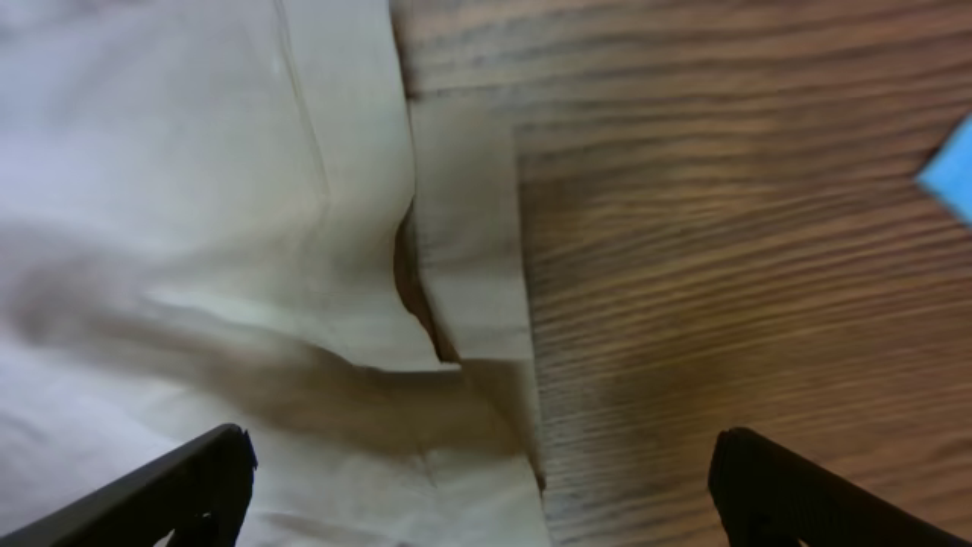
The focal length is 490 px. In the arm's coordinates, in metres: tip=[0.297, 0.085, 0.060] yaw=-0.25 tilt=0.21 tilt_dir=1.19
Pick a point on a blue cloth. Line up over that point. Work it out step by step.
Blue cloth: pixel (946, 175)
Where the gripper would land: (476, 332)
Gap right in the picture ≈ 0.144 m
Gap up in the picture ≈ 0.052 m
Picture right, in the arm's axes = (cos(yaw), sin(yaw)) = (cos(-0.25), sin(-0.25)) = (0.969, -0.247)
Picture up, in the arm's axes = (-sin(yaw), cos(yaw)) = (0.247, 0.969)
Move = gap right * picture right + gap up * picture up = 0.144 * (0.969, -0.247) + 0.052 * (0.247, 0.969) = (0.152, 0.015) m
Goal = tip + move = (0.297, 0.085) + (0.152, 0.015) = (0.449, 0.100) m
Distance to move = sqrt(0.152^2 + 0.015^2) = 0.153 m
Lined up already (within 0.02 m)? 0.153 >= 0.02, so no
